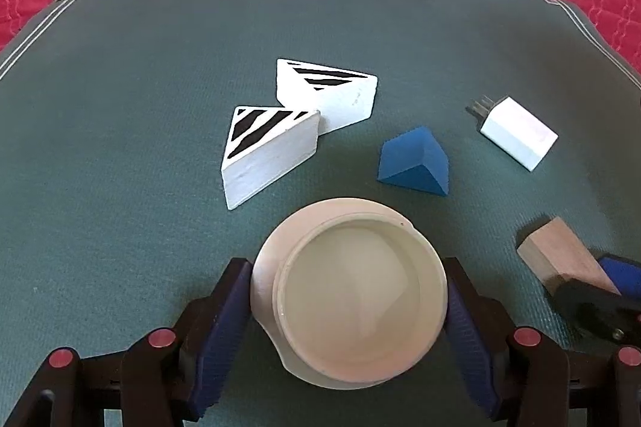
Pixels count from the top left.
Which side of the image centre has room free of the white charger, left or right?

left

Where should a text box go to avoid covering the white charger, left or right?

left

